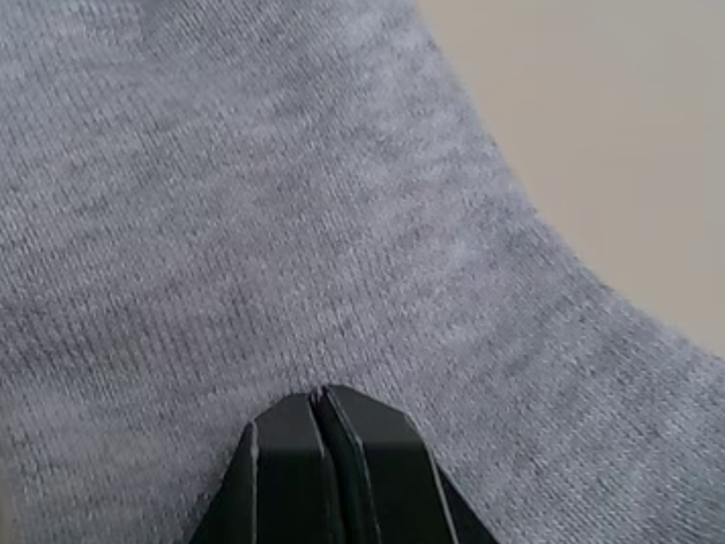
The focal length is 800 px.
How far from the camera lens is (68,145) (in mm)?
103

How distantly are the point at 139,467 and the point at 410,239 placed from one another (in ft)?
0.149

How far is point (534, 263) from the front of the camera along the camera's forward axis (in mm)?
108

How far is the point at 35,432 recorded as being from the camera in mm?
86

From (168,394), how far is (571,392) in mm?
49

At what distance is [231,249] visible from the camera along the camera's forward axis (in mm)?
101

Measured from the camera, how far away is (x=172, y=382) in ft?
0.305

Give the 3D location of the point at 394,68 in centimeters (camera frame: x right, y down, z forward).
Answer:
(0.4, -2.9, 11.7)

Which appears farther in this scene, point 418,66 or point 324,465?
point 418,66

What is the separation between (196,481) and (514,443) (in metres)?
0.038

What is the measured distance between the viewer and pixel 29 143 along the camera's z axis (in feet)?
0.333

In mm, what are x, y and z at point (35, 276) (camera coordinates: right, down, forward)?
(-40, 0, 94)

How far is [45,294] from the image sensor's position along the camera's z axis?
0.305ft

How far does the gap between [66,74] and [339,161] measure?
0.132 feet

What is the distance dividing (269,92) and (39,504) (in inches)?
2.45

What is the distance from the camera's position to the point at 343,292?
0.102 metres

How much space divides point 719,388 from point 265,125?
6.6cm

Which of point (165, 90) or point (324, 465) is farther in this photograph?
point (165, 90)

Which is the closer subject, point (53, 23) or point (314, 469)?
point (314, 469)

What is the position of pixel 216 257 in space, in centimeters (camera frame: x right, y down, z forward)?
(-1.8, -0.2, 10.0)

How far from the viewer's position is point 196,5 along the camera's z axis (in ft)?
0.387
